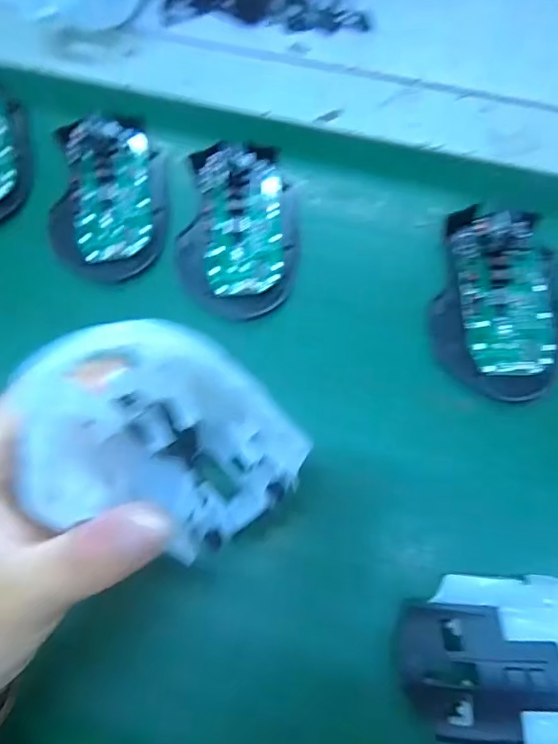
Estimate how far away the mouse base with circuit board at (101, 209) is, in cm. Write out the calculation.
Opposite edges: (108, 114), (108, 283)
Actual size: about 10.7 cm
Apparent size = 283 - 114 = 169 px
Focal length: about 510 px
Depth = focal length * actual size / apparent size = 510 * 10.7 / 169 = 32.3 cm
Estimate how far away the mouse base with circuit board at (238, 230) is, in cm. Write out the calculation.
Opposite edges: (237, 143), (237, 320)
Actual size: about 10.9 cm
Apparent size = 320 - 143 = 177 px
Depth = focal length * actual size / apparent size = 510 * 10.9 / 177 = 31.4 cm
